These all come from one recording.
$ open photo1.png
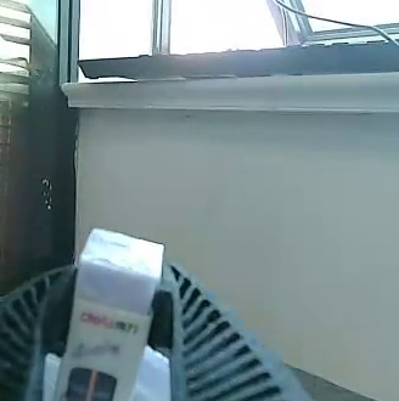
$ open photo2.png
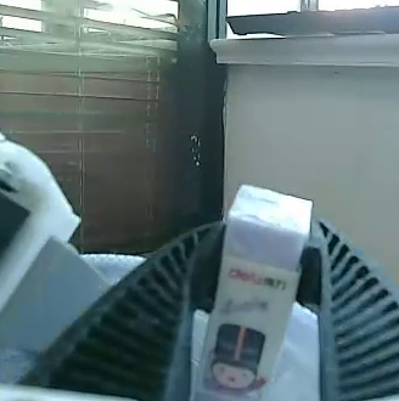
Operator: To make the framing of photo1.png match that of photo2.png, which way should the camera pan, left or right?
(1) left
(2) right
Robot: (1) left
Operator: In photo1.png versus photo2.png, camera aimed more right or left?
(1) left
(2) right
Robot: (2) right
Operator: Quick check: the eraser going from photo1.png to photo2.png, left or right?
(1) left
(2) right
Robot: (2) right
